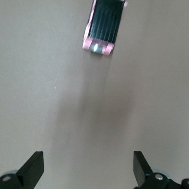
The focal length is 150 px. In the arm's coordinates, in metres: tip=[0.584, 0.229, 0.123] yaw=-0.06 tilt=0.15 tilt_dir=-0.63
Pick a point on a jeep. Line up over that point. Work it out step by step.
Jeep: pixel (104, 25)
Where the gripper would land: (84, 117)
Gap right in the picture ≈ 0.039 m
Gap up in the picture ≈ 0.165 m
Picture right, in the arm's axes = (cos(yaw), sin(yaw)) = (cos(-0.06), sin(-0.06)) = (0.998, -0.060)
Picture up, in the arm's axes = (-sin(yaw), cos(yaw)) = (0.060, 0.998)
Move = gap right × picture right + gap up × picture up = 0.039 × (0.998, -0.060) + 0.165 × (0.060, 0.998) = (0.049, 0.162) m
Goal = tip + move = (0.584, 0.229) + (0.049, 0.162) = (0.633, 0.391) m
Length of the move = √(0.049² + 0.162²) = 0.169 m
Lined up already (within 0.02 m)? 0.169 ≥ 0.02, so no
